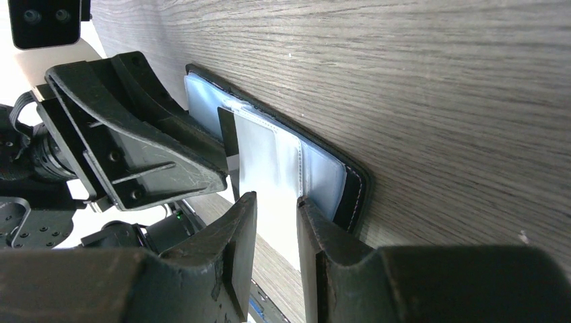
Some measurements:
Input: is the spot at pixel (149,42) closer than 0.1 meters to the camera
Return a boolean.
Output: False
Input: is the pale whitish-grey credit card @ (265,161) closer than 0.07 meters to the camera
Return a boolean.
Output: False
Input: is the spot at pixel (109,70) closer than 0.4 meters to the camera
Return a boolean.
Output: True
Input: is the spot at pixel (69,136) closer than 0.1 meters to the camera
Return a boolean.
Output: False
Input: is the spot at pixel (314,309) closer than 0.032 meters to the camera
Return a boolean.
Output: False
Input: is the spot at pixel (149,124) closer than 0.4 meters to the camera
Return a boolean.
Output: True
